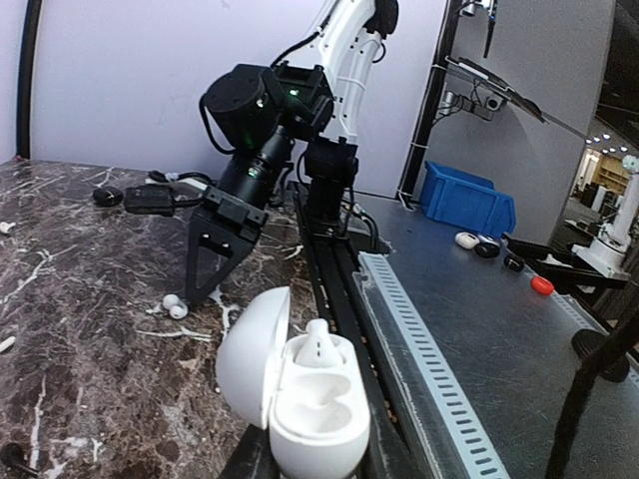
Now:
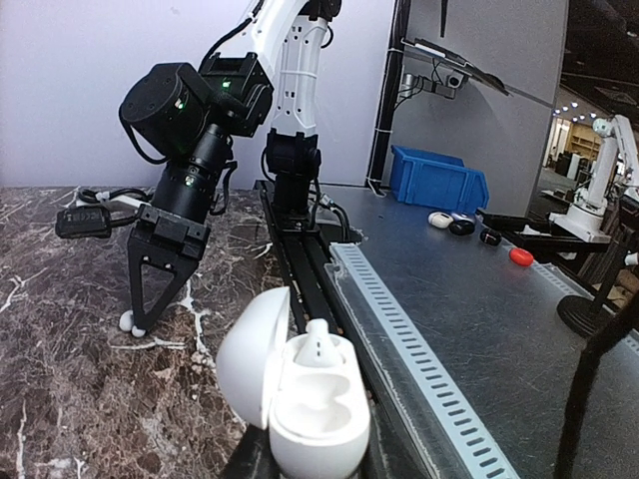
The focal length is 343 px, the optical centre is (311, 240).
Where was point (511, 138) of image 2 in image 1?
[542, 165]
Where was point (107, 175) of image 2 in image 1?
[141, 159]
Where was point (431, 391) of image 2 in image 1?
[446, 408]
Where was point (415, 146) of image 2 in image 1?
[448, 163]
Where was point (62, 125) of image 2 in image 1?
[101, 104]
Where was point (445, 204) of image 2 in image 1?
[473, 224]
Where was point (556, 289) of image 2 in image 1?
[572, 321]
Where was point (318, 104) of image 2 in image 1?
[357, 112]
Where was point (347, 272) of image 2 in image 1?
[374, 283]
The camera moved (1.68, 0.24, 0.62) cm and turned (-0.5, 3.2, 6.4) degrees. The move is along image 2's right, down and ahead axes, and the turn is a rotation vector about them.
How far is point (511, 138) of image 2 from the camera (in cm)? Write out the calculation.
In image 1: (542, 165)
Lens distortion: too large to triangulate
Estimated depth ≈ 111.3 cm
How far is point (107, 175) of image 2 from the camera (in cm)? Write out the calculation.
In image 1: (141, 159)
Lens distortion: too large to triangulate
Estimated depth ≈ 70.6 cm
